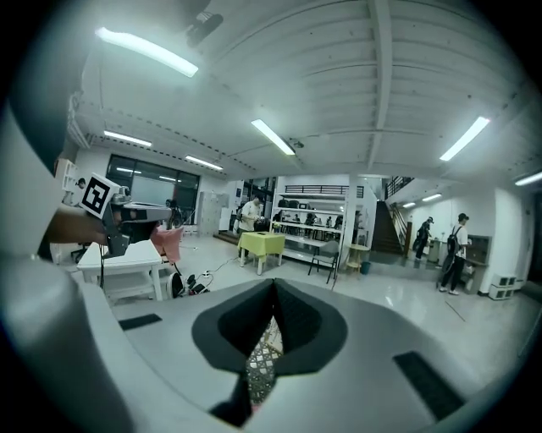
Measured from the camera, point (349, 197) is 3.02 metres away.
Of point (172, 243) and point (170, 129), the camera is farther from point (170, 129).
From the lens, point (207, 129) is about 2.28 metres away.
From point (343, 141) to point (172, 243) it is 3.63 metres.
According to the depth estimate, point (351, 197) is 2.99 metres from the camera.
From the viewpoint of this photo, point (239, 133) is 2.43 metres away.
